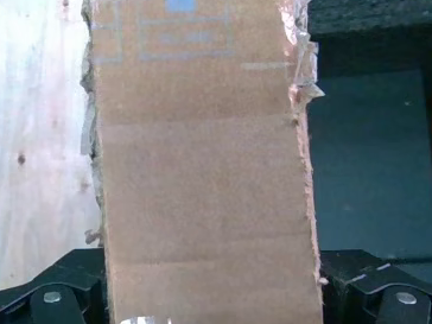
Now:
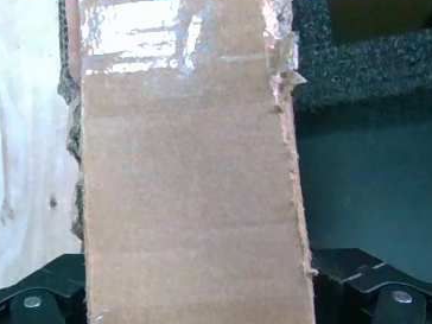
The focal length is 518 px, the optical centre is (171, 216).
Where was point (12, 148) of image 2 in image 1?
out of view
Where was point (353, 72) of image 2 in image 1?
[322, 9]
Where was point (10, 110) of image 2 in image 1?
out of view
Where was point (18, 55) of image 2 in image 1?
out of view
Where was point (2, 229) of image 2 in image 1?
out of view
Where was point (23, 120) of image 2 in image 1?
out of view
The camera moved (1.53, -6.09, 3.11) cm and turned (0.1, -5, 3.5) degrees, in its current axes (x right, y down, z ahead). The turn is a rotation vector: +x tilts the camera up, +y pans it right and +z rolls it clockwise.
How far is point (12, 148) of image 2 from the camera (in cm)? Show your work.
Match in image 1: out of view, so can't triangulate
Depth: about 91.9 cm
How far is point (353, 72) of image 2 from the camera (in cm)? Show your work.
Match in image 1: (322, 9)
Lens distortion: small
Corrected for the turn = (322, 9) rotated by (-0.1, 5, -3.5) degrees = (359, -6)
Disparity in y = -6 - 72 = -78 px
Pixels from centre = -6 - 216 = -222 px
Depth = (focal length * move down - pixels from centre * move ahead) / disparity = (518 * (-6.09) - (-222) * 3.11) / (-78) = (-3154.62 - (-690.42)) / (-78) = -2464.2 / (-78) = 31.6 cm
